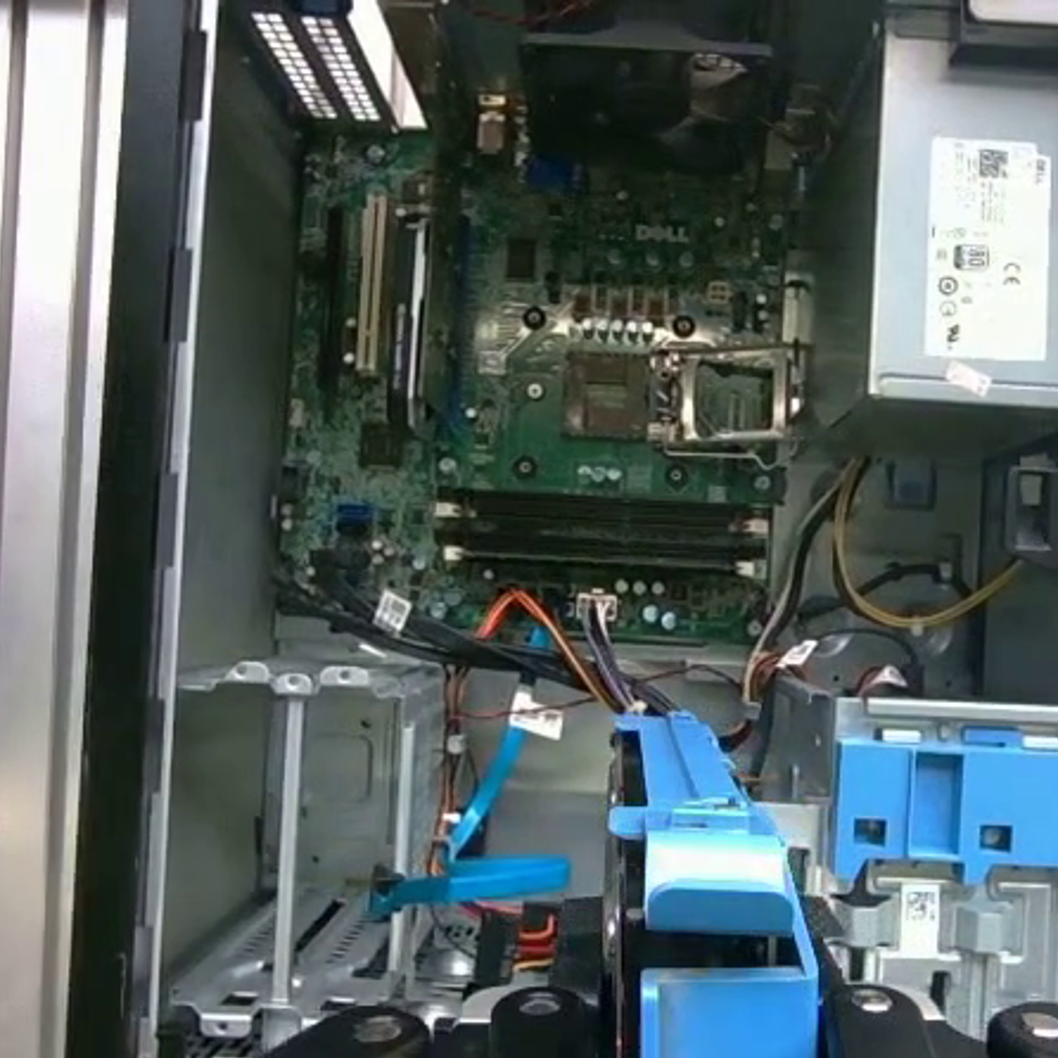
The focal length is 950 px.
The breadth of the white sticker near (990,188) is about 1.7 inches.
